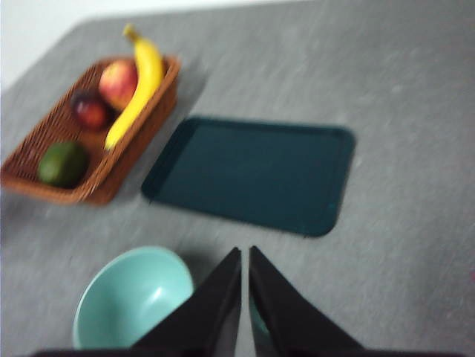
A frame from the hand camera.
Input: Is the gripper pointing at the dark tray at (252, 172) tightly enough, meaning within 41 mm?
Output: no
Input: Robot, how far forward along the approach axis is the teal bowl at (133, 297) from your fingertips? Tell me briefly.
Output: Around 185 mm to go.
Input: Along the line the hand is pointing, how far ahead of the fingertips does the dark tray lie? Tell me briefly.
Output: Around 305 mm to go.
Input: If I wanted my jaws lined up with the teal bowl, how far would I slide sideways? Tell me briefly.
Output: Should be 119 mm to the left.
Input: Vertical misalignment, gripper frame, to the teal bowl: how much and which way? Tell me briefly.
Output: The teal bowl is 178 mm down.
